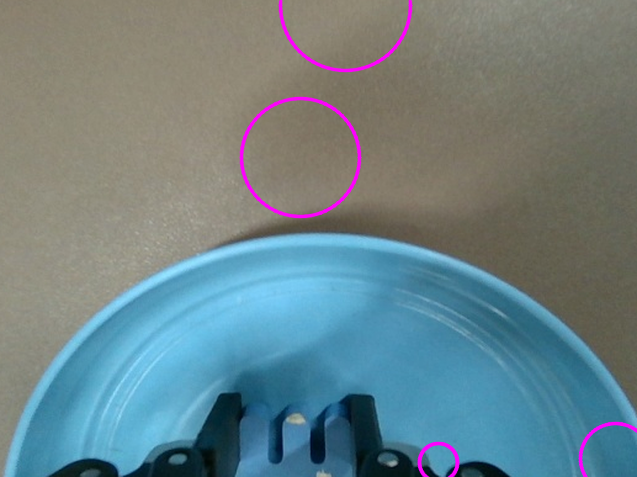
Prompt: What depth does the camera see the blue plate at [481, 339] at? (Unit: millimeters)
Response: approximately 145 millimetres

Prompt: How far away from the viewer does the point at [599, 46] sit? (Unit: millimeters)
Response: approximately 143 millimetres

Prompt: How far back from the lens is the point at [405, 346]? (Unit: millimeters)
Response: approximately 150 millimetres

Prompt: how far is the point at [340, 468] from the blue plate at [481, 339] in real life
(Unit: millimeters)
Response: approximately 59 millimetres

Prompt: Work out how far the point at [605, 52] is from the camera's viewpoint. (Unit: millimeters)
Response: approximately 144 millimetres

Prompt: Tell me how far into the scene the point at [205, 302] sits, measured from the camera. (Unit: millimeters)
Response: approximately 147 millimetres

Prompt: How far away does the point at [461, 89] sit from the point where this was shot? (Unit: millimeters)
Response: approximately 147 millimetres

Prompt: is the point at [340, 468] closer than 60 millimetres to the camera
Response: no

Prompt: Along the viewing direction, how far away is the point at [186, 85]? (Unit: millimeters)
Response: approximately 152 millimetres

